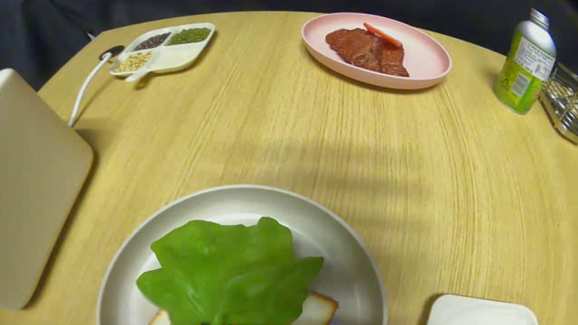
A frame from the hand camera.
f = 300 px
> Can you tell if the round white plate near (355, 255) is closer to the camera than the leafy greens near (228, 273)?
No.
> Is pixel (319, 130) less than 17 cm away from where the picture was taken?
No.
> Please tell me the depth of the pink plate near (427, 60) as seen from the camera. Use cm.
Around 37.7 cm.
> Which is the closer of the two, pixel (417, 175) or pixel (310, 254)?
Pixel (310, 254).
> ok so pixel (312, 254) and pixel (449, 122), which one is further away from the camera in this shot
Pixel (449, 122).
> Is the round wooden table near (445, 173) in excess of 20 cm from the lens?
Yes.
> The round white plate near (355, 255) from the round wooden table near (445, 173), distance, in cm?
Around 14.4 cm.
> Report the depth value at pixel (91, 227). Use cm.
Around 23.8 cm.
